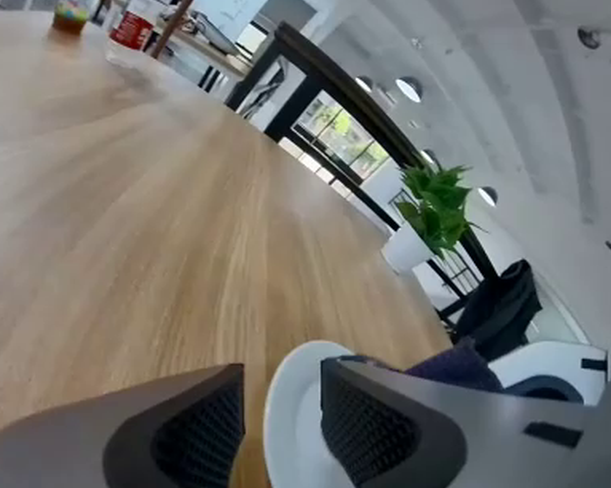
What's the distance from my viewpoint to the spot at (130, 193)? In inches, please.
Estimated at 6.1 inches.
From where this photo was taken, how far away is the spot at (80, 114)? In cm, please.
15.8 centimetres or so.
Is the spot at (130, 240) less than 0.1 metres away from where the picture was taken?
No.
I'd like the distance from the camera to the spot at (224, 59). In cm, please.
It's roughly 114.3 centimetres from the lens.
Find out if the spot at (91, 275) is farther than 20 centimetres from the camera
No.
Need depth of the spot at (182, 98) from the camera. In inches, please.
About 14.0 inches.
